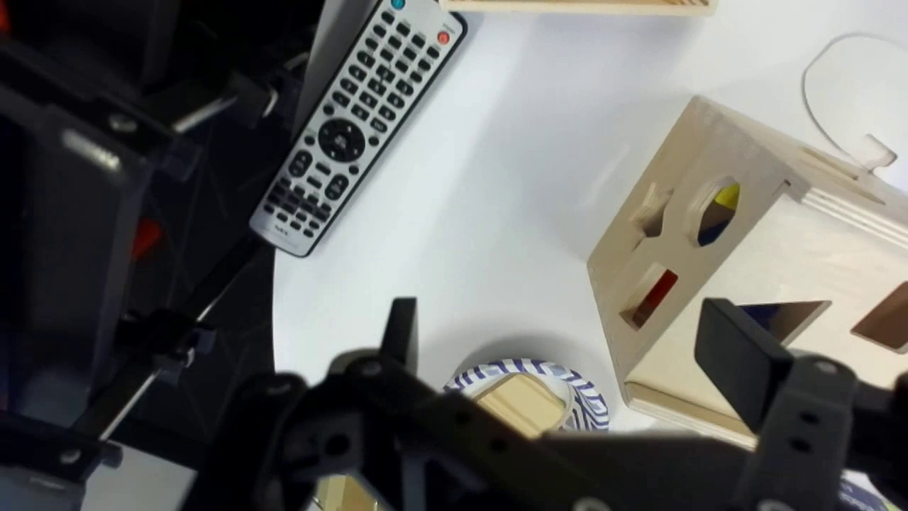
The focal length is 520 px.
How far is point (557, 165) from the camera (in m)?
0.356
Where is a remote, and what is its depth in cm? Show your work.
Position in the image: (411, 34)
Edge pixels: (321, 99), (386, 145)
Apparent size = √((386 − 321)² + (145 − 99)²) = 80 px
Real size ≈ 4.8 cm
Depth = focal length × real size / apparent size = 520 × 4.8 / 80 = 31.2 cm
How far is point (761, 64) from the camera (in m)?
0.313
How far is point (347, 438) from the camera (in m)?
0.115
